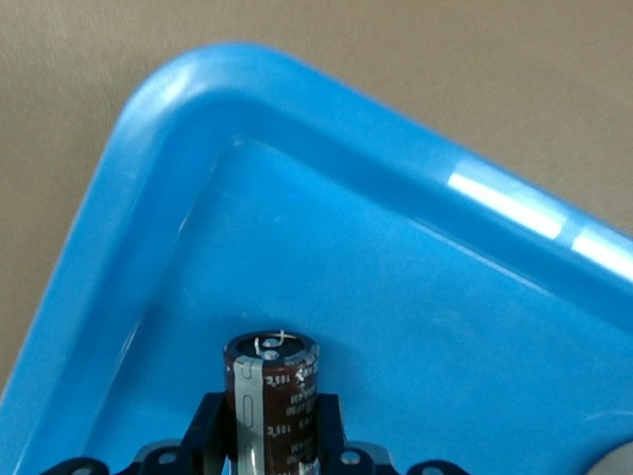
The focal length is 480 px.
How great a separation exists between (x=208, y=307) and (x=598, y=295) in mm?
129

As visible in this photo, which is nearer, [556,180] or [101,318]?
[101,318]

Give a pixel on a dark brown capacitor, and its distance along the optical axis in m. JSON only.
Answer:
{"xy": [272, 383], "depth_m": 0.137}

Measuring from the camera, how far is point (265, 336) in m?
0.159

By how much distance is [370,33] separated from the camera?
158 mm

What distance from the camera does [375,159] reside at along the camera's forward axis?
0.446ft

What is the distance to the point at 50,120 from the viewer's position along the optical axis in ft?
0.530

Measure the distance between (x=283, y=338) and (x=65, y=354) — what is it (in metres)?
0.067

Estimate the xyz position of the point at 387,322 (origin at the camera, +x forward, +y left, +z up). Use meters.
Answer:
(0.169, -0.025, -0.030)

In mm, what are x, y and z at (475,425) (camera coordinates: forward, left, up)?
(174, -59, -70)

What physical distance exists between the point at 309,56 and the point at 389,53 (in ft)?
0.087

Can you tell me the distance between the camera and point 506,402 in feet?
0.567

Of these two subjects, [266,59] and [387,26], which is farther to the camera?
[387,26]

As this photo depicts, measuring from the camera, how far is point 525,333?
0.169 metres

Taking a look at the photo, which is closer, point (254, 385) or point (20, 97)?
point (254, 385)

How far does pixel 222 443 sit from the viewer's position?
150 mm

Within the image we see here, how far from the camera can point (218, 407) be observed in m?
0.146

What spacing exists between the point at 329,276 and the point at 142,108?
3.17 inches
